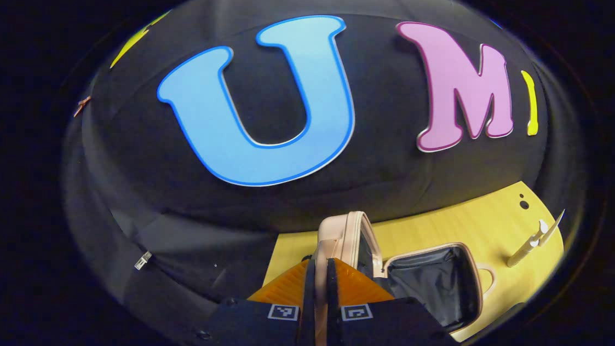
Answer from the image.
Query: Find the distance between point (321, 304) and point (205, 176). Report lengths in mm. Digits only.
Result: 352
Query: Estimate depth: point (178, 221). Report lengths in mm. Digits only.
Result: 408
Query: How far is point (282, 180) from me, looking through this camera? Report lengths in mm. Digits only.
Result: 328
Query: How much farther than point (368, 286) is point (270, 157) from the camera? Report lengths in mm. Digits only.
Result: 214
Query: distance from point (270, 157) to point (189, 222)? Report lengths in mm. Digits only.
Result: 381
Query: please estimate depth for point (321, 304)
Report lengths in mm. Digits only.
Result: 79
Query: Looking at this photo, would you say point (205, 176) is nearer to the camera than point (189, 222)?
Result: Yes
Query: How much is the distance from point (282, 180) to point (178, 221)? Report lengths in mm. Digits only.
Result: 384
